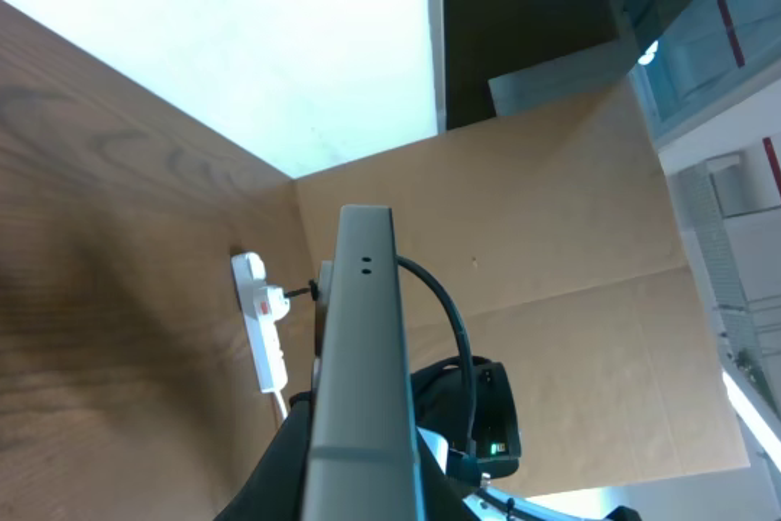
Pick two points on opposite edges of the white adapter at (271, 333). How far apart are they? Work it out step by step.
Actual size: about 20.3 cm
Edges: (253, 254), (284, 385)
Size in the image = sqrt((284 - 253)^2 + (385 - 254)^2) = 135 px
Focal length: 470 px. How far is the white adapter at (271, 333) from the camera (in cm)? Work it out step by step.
Distance from the camera = focal length * actual size / size in the image = 470 * 20.3 / 135 = 70.7 cm
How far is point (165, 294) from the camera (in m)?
0.51
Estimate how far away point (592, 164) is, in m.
0.96
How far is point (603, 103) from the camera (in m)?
0.96
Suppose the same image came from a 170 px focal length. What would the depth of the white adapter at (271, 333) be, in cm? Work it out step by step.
Distance from the camera = focal length * actual size / size in the image = 170 * 20.3 / 135 = 25.6 cm
